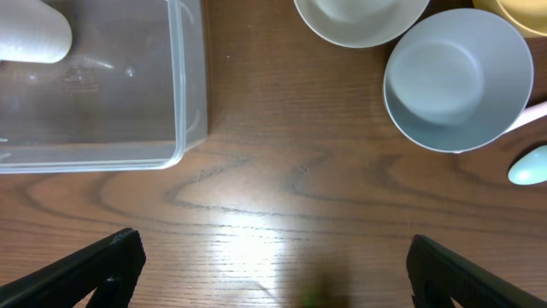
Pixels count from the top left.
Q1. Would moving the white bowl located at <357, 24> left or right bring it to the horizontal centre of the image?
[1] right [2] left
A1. 2

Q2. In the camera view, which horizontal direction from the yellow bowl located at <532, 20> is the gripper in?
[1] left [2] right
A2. 1

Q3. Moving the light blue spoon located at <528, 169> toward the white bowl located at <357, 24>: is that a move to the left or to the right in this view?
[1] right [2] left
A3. 2

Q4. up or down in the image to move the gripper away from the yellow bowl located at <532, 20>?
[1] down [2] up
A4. 1

